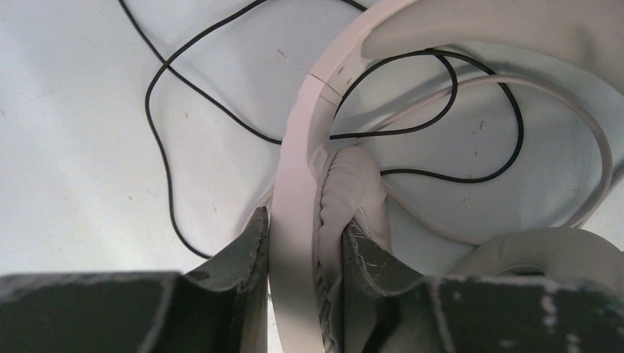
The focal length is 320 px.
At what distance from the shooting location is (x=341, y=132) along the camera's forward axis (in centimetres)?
19.0

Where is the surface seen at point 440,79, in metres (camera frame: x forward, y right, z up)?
(0.170, 0.068, 0.053)

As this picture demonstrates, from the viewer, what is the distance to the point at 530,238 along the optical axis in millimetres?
183

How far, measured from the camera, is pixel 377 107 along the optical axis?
0.596 ft

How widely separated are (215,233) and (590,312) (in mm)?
228

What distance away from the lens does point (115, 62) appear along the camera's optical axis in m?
0.201

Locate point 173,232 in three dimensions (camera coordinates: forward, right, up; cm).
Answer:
(24.2, -10.8, -4.2)

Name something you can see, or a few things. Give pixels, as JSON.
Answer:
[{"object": "thin black cable", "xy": [154, 127]}]

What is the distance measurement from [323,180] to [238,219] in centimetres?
12.4

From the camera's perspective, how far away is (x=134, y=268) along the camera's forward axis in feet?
0.863

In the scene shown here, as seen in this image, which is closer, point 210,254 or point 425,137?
point 425,137

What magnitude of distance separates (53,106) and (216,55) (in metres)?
0.133

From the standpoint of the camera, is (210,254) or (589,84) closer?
(589,84)

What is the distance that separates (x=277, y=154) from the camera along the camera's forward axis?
0.667 ft

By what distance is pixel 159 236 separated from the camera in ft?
0.806

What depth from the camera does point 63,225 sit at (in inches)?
10.28

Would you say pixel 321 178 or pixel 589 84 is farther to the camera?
pixel 589 84

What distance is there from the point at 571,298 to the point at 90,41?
0.258 m
